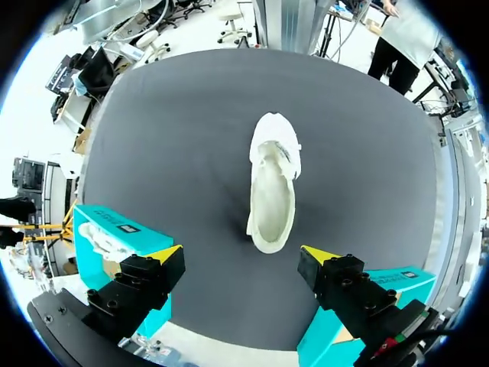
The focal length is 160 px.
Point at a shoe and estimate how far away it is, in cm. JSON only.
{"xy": [273, 187], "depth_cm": 26.6}
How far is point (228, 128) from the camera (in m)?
0.385
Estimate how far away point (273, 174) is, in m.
0.266
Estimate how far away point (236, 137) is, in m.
0.380
